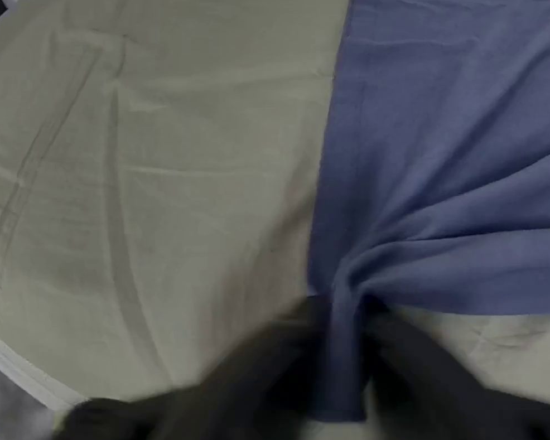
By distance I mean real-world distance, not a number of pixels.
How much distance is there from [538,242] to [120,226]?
0.23 meters

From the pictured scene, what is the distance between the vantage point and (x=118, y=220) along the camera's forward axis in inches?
6.86

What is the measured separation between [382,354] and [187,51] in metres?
0.25

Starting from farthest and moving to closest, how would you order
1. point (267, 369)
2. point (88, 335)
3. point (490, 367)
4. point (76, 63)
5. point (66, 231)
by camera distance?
point (76, 63)
point (66, 231)
point (88, 335)
point (490, 367)
point (267, 369)

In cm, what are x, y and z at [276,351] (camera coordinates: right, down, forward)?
(-0.1, 3.5, 8.2)

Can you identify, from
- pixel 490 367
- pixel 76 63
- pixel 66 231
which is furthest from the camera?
pixel 76 63

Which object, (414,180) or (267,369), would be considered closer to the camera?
(267,369)

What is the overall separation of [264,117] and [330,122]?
0.04 meters

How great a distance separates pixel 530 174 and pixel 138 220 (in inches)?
8.79

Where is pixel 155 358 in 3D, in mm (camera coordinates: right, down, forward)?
(-59, 68, 142)

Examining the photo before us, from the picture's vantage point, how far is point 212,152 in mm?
181

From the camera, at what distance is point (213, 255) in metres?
0.16

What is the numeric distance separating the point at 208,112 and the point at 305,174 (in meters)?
0.08

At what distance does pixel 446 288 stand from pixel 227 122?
6.00 inches

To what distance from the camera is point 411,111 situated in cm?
17.0

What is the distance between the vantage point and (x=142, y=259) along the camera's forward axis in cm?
16.3

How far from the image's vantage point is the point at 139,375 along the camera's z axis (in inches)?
5.50

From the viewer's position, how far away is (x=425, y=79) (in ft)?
0.58

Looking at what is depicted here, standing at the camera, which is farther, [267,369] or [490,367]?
[490,367]

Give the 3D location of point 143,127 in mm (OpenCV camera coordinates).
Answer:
(-91, -58, 200)

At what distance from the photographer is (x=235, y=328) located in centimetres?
14.2

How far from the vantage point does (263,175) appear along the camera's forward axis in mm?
170

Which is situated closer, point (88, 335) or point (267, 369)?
point (267, 369)
